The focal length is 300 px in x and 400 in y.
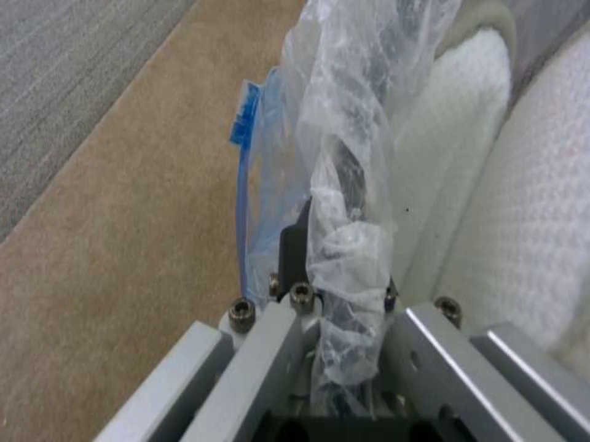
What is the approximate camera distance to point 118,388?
362mm

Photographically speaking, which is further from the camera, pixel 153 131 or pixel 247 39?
pixel 247 39

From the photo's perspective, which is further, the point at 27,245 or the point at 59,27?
the point at 59,27

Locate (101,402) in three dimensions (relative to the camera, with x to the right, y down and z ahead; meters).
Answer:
(-0.230, 0.163, 0.354)

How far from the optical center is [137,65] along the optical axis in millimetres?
659

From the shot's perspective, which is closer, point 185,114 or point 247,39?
point 185,114

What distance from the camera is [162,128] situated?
22.57 inches

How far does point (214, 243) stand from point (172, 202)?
0.317 feet

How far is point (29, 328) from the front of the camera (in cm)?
38.3

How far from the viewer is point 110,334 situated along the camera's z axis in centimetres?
38.9

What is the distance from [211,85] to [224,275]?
0.36m

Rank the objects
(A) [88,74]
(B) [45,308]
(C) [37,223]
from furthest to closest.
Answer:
1. (A) [88,74]
2. (C) [37,223]
3. (B) [45,308]

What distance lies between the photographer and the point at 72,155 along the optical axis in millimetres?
521

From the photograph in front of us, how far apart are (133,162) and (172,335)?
10.29 inches

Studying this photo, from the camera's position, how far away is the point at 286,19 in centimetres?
81.2

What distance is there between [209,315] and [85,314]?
0.534 ft

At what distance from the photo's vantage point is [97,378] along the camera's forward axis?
14.36 inches

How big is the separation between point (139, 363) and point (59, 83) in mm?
503

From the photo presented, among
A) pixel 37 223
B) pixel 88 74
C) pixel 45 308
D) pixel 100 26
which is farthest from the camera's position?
pixel 100 26

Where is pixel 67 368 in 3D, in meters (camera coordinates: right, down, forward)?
(-0.280, 0.137, 0.366)

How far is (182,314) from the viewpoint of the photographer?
410 millimetres

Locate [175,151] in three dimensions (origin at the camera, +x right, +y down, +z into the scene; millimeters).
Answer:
(-218, -96, 549)

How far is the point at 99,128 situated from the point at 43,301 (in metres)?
0.26
